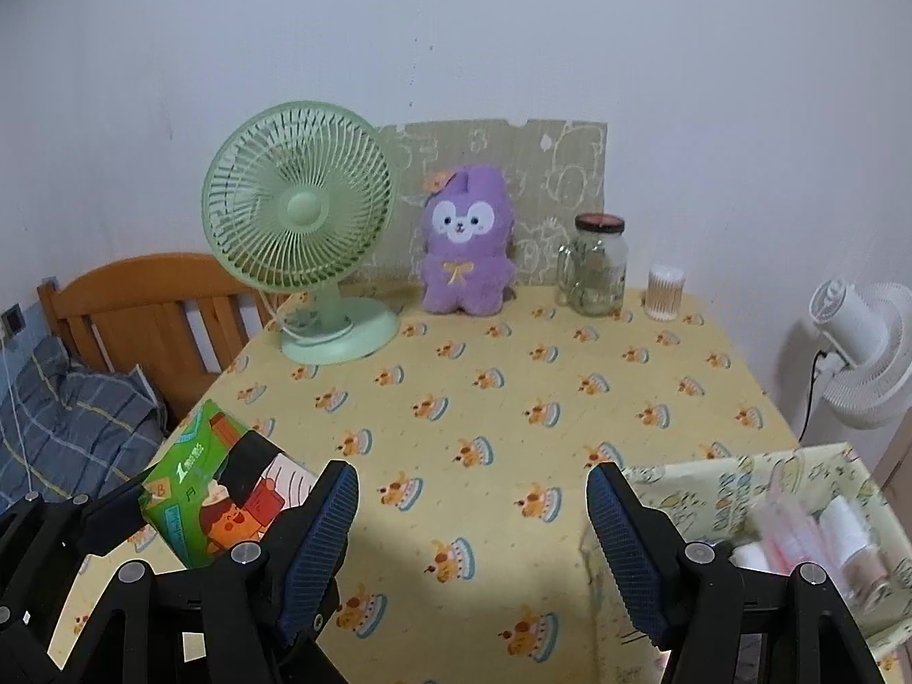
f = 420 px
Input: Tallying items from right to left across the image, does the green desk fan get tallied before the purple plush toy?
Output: no
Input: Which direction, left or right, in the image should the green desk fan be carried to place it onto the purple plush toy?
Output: right
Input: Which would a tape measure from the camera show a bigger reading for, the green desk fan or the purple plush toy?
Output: the purple plush toy
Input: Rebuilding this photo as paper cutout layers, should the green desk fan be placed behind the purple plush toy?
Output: no
